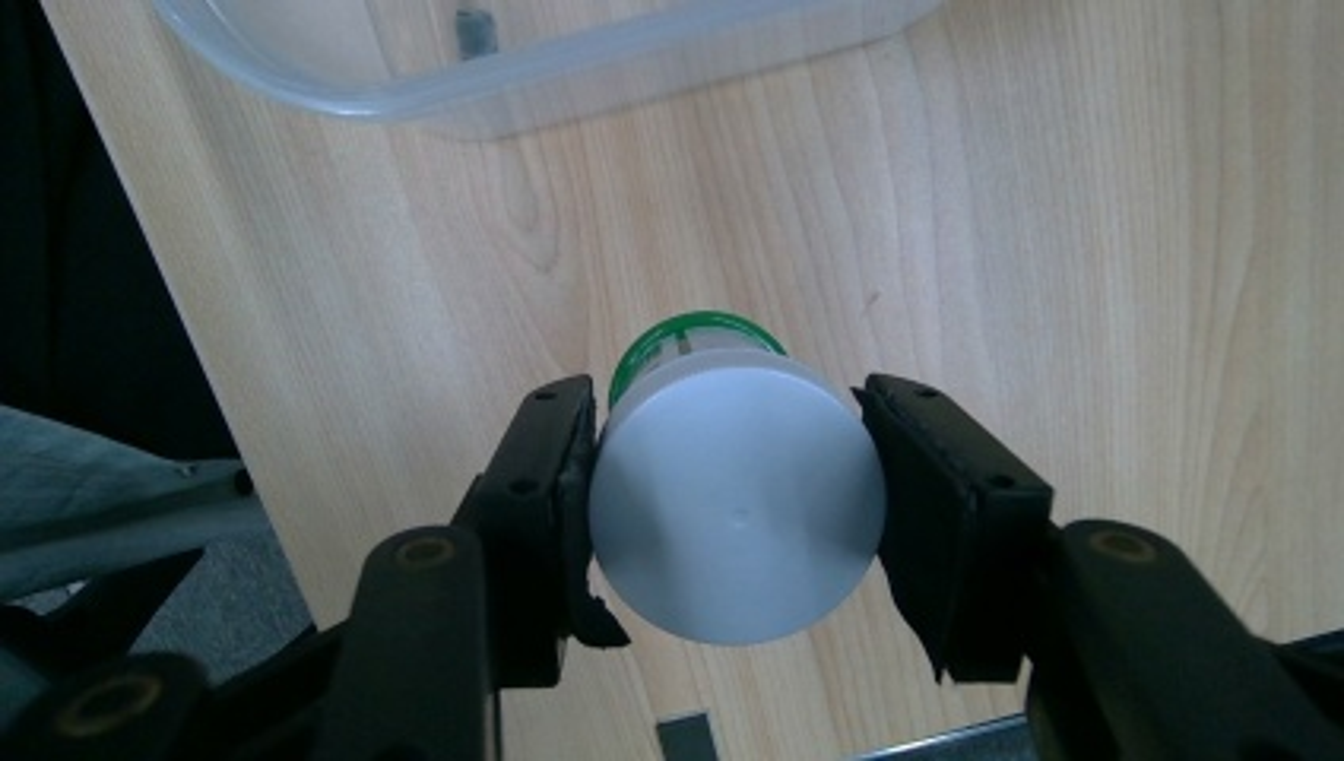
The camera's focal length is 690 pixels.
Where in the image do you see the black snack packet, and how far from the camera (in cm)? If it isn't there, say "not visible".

not visible

